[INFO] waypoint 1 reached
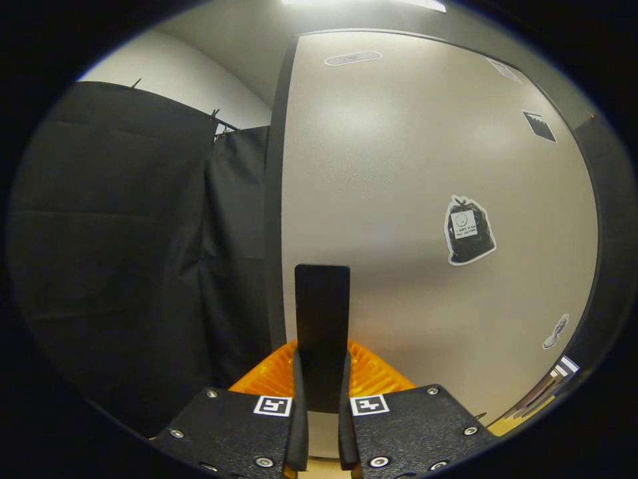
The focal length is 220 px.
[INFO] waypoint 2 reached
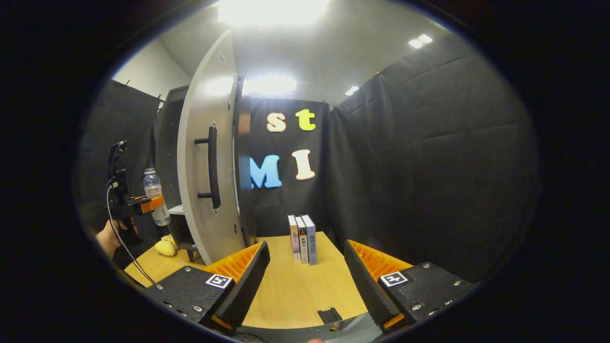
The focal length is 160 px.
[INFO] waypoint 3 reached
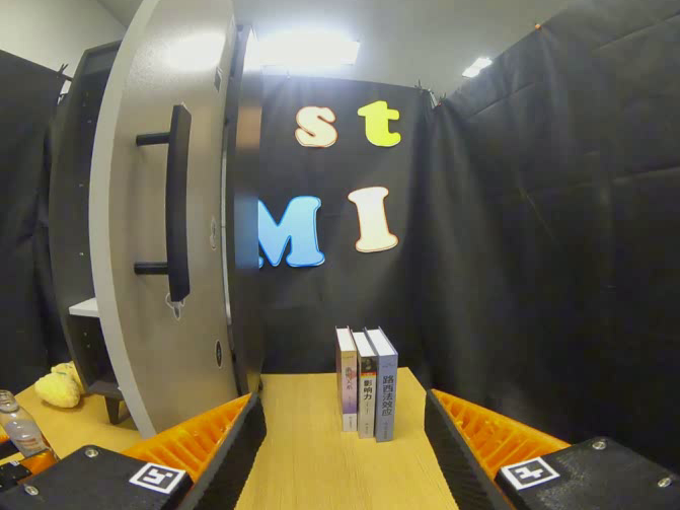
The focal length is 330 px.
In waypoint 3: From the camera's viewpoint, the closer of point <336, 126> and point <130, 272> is point <130, 272>.
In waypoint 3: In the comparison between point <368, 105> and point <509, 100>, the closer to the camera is point <509, 100>.
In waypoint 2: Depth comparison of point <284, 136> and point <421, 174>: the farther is point <284, 136>.
